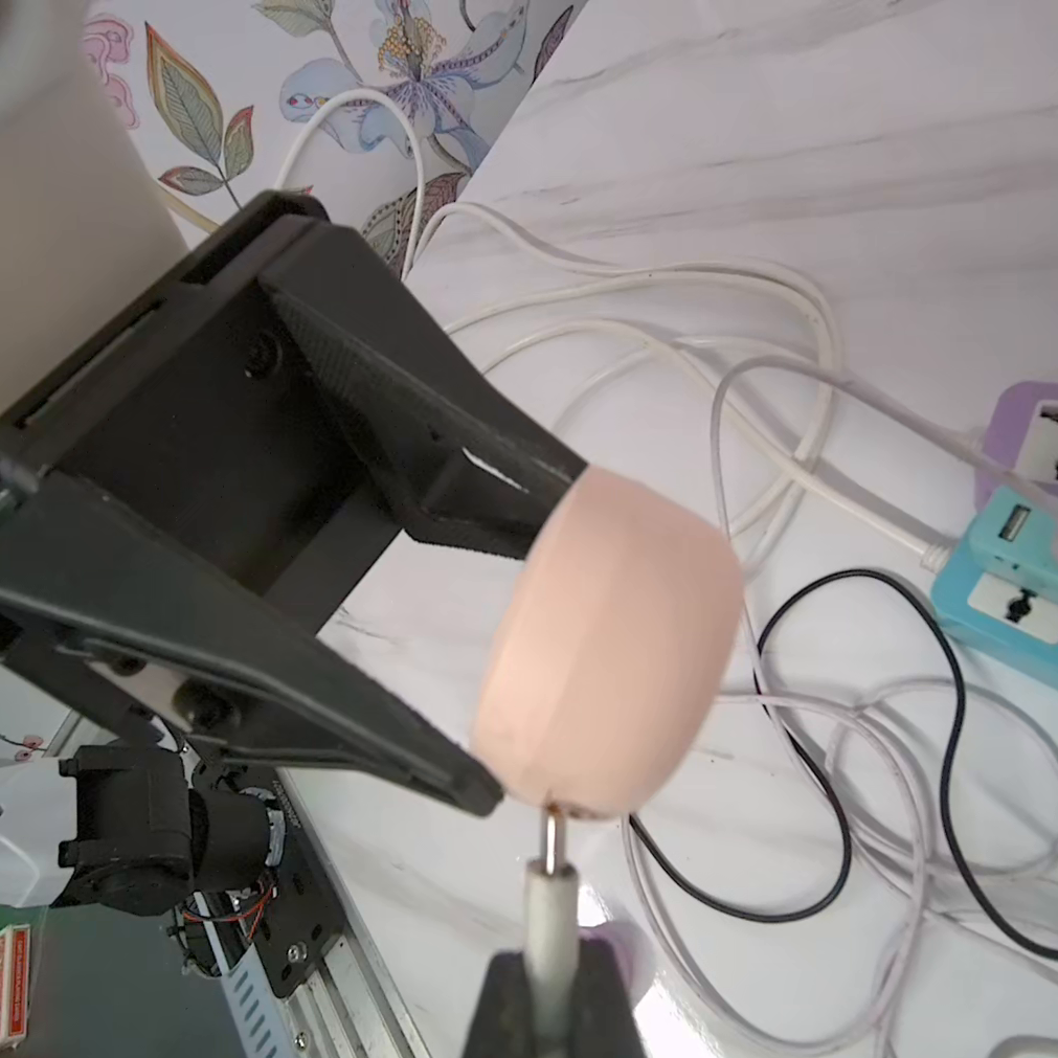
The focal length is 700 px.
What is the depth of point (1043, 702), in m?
0.288
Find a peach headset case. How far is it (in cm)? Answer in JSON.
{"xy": [603, 652], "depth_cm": 8.3}
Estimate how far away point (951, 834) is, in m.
0.268
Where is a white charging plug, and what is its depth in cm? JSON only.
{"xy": [545, 902], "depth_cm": 8.3}
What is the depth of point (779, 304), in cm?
40.5
